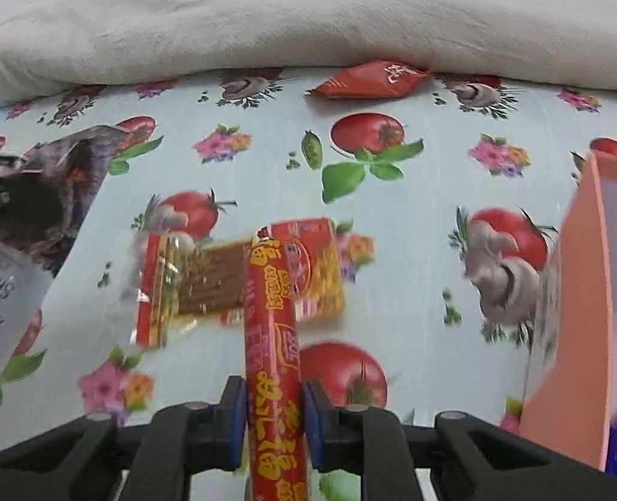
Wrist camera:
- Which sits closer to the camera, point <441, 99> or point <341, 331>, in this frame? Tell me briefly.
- Point <341, 331>.
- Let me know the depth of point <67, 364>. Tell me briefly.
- Somewhere near 27.1 cm.
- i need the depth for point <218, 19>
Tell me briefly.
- 46.1 cm from the camera.
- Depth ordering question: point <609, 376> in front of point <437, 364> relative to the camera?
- yes
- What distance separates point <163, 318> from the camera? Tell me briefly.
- Roughly 29.1 cm from the viewpoint.
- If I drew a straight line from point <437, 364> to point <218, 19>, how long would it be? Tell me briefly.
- 43.5 cm
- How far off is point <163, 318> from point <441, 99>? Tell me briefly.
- Just about 34.1 cm.
